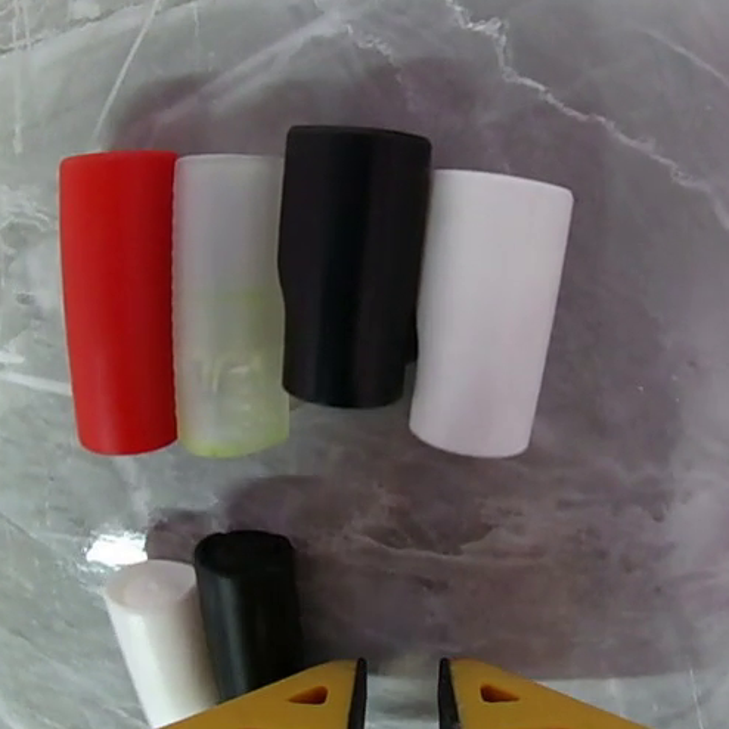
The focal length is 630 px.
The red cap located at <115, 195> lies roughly 8.2 cm from the fingertips.
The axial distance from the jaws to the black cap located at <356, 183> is 0.9 cm.
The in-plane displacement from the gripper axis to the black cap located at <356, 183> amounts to 0.7 cm left and 7.3 cm up.
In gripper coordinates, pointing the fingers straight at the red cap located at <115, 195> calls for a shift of 3.6 cm left and 7.3 cm up.
